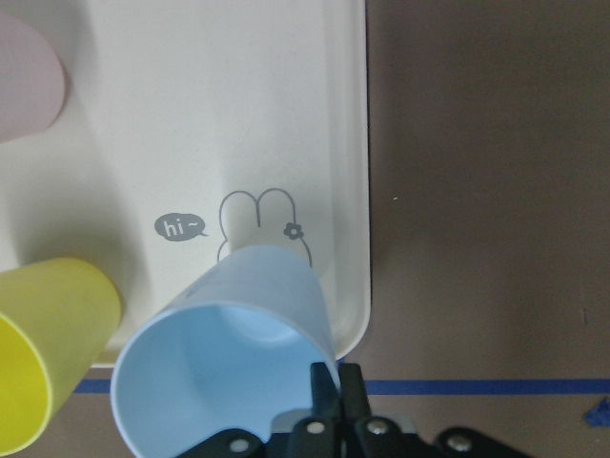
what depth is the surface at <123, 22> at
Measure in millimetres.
~217 millimetres
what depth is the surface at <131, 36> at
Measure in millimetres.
~219 millimetres
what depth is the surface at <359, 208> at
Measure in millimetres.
~233 millimetres
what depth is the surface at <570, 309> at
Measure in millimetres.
~242 millimetres
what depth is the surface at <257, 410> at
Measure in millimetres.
~187 millimetres
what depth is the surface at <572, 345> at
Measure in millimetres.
~248 millimetres
